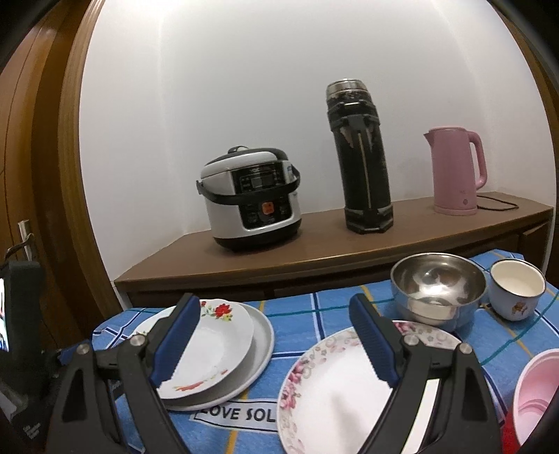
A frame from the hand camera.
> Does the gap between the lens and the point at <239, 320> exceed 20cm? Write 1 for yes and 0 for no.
1
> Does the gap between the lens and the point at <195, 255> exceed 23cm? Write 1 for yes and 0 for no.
1
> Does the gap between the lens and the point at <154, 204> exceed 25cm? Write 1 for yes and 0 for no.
1
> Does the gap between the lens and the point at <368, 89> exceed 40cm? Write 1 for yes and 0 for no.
1
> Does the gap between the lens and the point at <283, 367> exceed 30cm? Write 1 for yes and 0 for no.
0
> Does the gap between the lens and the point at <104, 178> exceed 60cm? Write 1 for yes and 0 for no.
0
